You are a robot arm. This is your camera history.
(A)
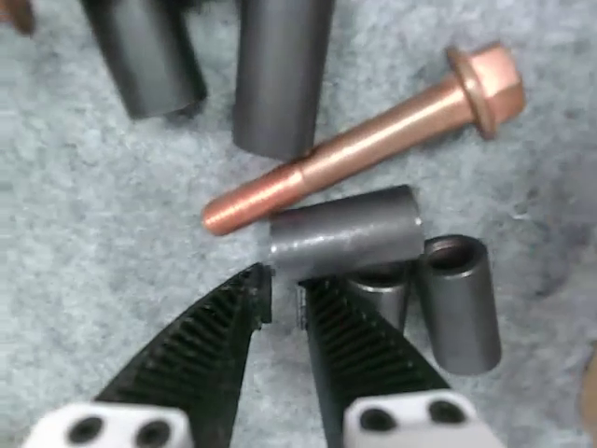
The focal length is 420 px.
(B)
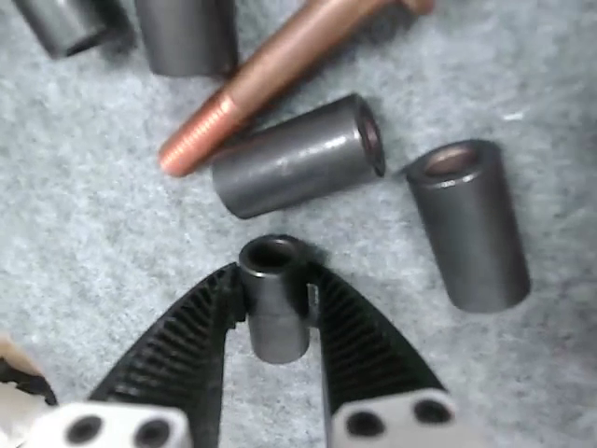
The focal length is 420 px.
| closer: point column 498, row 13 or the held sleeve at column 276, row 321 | Point column 498, row 13 |
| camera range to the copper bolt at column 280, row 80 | 8 cm |
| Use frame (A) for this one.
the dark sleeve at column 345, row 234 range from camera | 10 cm |
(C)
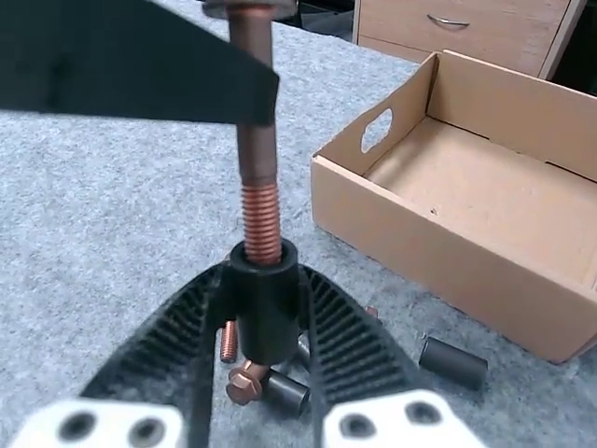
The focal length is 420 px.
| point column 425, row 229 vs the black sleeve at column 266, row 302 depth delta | 13 cm |
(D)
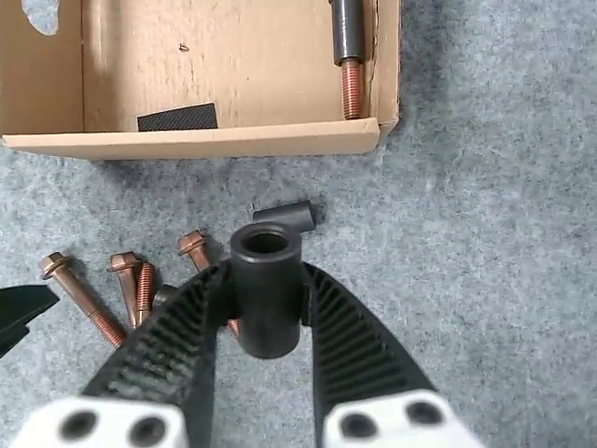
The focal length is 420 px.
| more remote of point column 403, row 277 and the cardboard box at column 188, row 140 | Point column 403, row 277 |
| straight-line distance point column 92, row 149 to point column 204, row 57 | 9 cm |
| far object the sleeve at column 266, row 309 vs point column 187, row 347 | The sleeve at column 266, row 309 |
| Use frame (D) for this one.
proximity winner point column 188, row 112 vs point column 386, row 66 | Point column 386, row 66 |
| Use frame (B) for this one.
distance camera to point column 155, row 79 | 10 cm |
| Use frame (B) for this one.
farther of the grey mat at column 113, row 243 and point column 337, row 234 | The grey mat at column 113, row 243 |
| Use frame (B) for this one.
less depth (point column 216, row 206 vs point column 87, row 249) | Point column 216, row 206 |
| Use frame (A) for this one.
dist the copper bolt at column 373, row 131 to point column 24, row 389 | 15 cm |
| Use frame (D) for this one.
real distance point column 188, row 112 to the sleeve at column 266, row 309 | 18 cm |
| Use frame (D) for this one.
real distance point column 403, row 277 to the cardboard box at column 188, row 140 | 14 cm |
